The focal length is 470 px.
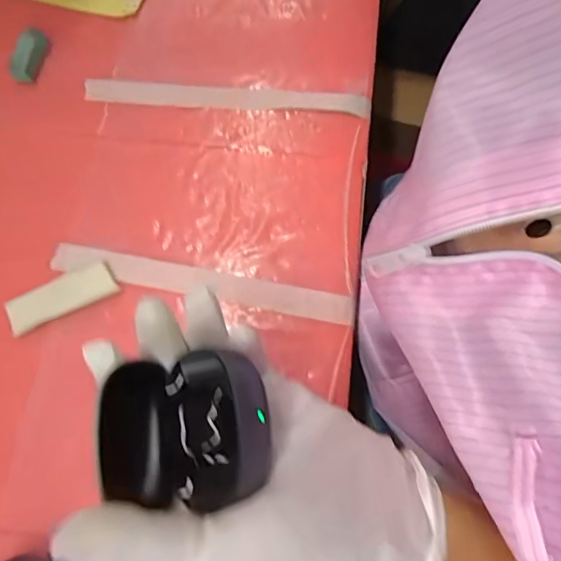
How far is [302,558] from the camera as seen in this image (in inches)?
6.41

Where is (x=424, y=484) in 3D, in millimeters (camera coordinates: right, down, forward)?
(58, 81, 189)

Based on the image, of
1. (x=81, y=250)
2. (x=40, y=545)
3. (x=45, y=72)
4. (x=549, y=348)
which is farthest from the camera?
(x=45, y=72)

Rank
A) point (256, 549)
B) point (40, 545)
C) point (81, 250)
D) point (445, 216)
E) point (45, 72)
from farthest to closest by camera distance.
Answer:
point (45, 72), point (81, 250), point (40, 545), point (445, 216), point (256, 549)

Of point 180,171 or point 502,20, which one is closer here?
point 502,20

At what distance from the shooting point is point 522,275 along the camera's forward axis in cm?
19.0

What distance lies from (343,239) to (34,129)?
24.9 centimetres

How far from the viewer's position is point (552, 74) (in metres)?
0.191

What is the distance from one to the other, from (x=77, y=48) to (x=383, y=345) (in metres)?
0.331

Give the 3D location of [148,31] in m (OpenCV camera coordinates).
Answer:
(-0.106, -0.201, 0.368)

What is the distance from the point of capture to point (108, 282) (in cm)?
31.8

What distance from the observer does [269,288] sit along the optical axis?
12.58 inches

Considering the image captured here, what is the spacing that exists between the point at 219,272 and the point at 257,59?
0.180 meters

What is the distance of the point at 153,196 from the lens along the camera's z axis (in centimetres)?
33.9

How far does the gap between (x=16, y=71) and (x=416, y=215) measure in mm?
327

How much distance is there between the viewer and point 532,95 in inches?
7.73

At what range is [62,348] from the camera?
0.322 meters

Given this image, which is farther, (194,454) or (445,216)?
(445,216)

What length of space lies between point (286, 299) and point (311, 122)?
0.140 metres

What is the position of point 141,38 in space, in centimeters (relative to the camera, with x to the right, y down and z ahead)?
(-11.1, -19.5, 36.7)

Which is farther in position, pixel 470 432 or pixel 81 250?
pixel 81 250

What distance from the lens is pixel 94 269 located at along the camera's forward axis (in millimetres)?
320

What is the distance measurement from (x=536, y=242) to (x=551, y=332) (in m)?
0.041
